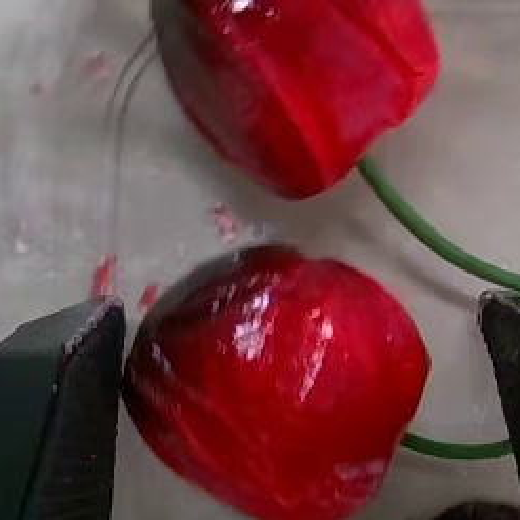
What width must the gripper clear to close on the cherries located at (x=274, y=380)?
Answer:
I'd estimate 1.3 inches.
If I'm looking through this camera, how far away is the cherries located at (x=274, y=380)?
Answer:
3.2 inches or so.
